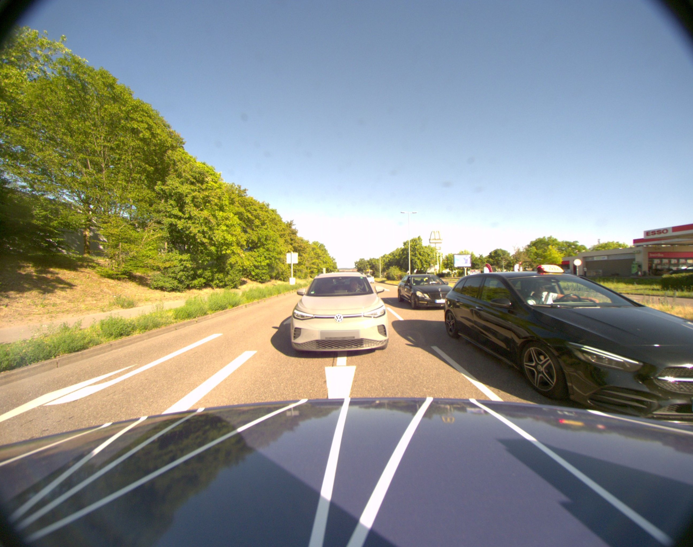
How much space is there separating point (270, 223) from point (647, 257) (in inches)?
2058

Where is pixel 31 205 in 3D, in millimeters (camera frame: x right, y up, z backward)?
(-12106, 2714, -9314)

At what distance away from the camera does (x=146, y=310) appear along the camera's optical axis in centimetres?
1083

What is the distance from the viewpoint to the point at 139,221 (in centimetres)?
1682

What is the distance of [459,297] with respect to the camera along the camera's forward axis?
538cm

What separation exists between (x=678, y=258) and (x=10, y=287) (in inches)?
2569

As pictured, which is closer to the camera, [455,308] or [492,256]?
[455,308]

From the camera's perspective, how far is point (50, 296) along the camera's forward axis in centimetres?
944

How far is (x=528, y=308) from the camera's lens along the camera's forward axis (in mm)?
4421

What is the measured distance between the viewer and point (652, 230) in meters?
27.8

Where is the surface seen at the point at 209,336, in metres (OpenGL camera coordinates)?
(-4.12, -1.79, -7.25)

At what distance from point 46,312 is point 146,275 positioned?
15.1 ft

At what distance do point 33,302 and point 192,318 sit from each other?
596 cm

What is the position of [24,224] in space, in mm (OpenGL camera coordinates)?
(-12508, 2011, -9421)

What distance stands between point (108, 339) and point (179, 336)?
1758mm

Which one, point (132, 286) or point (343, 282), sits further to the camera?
point (132, 286)

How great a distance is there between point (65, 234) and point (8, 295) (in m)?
4.73

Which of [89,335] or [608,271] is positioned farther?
[608,271]

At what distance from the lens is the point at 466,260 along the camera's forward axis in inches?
2081

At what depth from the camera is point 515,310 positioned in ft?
14.3

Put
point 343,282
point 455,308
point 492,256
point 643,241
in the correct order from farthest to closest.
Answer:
point 492,256 → point 643,241 → point 343,282 → point 455,308

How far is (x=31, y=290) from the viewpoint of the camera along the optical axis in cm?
937

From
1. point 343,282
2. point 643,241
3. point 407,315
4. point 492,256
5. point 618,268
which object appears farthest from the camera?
point 492,256
